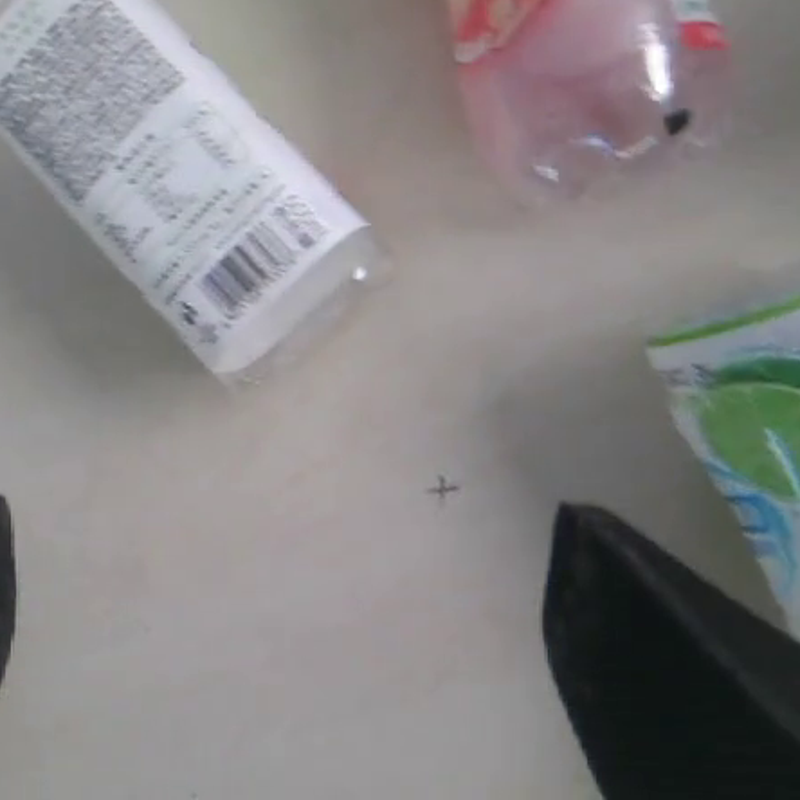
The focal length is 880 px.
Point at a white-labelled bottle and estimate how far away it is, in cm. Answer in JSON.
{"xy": [235, 236], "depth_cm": 23.4}
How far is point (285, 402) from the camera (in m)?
0.295
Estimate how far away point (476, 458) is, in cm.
28.3
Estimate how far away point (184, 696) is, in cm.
30.0
